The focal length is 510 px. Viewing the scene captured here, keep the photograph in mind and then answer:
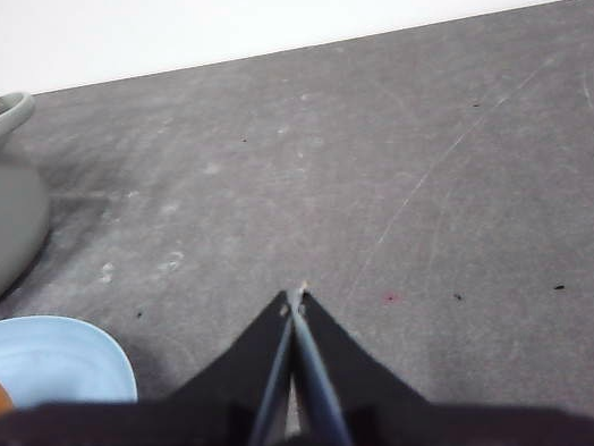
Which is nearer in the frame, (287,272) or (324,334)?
(324,334)

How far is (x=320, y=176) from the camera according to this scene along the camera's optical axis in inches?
16.60

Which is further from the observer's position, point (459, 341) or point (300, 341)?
point (459, 341)

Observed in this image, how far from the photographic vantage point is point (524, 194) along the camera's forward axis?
34.6cm

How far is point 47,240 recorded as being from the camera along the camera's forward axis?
42.7cm

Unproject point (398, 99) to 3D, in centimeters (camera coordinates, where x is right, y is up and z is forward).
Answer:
(10.2, 12.5, 51.3)

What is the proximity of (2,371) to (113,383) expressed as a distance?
0.08m

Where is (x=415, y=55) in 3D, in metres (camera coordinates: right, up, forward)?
(0.142, 0.202, 0.609)

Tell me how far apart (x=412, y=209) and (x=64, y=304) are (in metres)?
0.25

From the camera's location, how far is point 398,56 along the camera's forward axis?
2.023 feet

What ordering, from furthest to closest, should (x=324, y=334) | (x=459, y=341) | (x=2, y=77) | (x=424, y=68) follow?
(x=2, y=77) → (x=424, y=68) → (x=459, y=341) → (x=324, y=334)

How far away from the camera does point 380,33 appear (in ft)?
2.33

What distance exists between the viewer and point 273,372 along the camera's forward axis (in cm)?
9.2

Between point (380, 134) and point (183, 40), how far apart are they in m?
0.41

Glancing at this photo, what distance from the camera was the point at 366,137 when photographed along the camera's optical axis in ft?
1.51

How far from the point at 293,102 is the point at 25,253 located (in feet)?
1.03

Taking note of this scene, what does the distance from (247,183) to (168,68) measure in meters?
0.41

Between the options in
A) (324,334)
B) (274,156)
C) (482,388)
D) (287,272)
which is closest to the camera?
(324,334)

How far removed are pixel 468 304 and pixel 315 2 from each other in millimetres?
545

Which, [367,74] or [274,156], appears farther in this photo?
[367,74]

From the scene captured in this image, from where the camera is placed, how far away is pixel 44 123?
2.212ft

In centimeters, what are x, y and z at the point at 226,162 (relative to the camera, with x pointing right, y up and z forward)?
(-6.7, 5.7, 47.7)

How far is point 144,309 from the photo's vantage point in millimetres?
333
